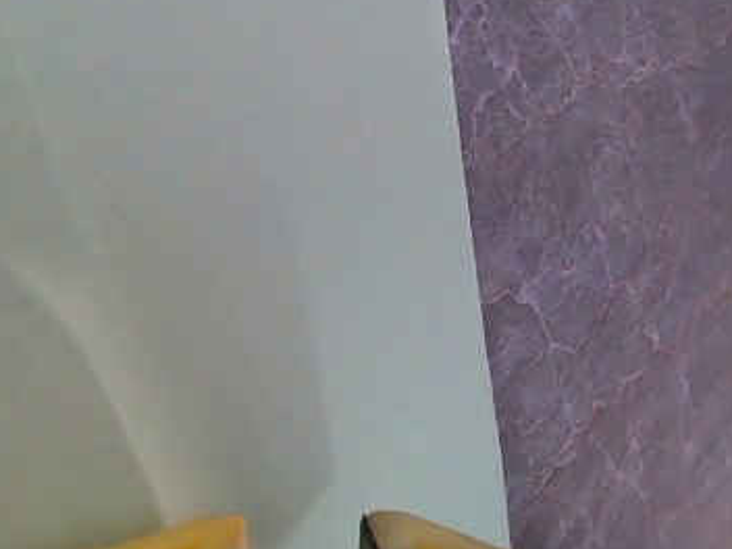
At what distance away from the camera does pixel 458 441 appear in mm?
131

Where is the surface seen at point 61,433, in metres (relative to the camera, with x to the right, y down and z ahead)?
(-0.032, 0.017, 0.082)

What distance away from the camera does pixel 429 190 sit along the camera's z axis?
0.12 m

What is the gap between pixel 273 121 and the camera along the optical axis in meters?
0.10

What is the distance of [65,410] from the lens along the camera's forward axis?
0.08 meters

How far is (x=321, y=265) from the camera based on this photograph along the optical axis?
0.353ft

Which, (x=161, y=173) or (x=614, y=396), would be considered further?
(x=614, y=396)

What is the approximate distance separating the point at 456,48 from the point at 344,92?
0.03 metres

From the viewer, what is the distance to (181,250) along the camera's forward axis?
92mm

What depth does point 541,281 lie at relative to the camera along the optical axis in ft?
0.48

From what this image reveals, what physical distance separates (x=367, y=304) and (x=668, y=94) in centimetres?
9.8

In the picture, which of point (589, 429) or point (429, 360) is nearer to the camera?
point (429, 360)

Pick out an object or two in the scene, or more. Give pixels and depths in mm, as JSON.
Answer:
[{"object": "sheet", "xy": [44, 129], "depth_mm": 79}]

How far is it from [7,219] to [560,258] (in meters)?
0.10

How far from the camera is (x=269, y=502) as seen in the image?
0.10m

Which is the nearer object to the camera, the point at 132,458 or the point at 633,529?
the point at 132,458

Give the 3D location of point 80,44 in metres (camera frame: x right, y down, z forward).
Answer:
(-0.030, -0.024, 0.082)
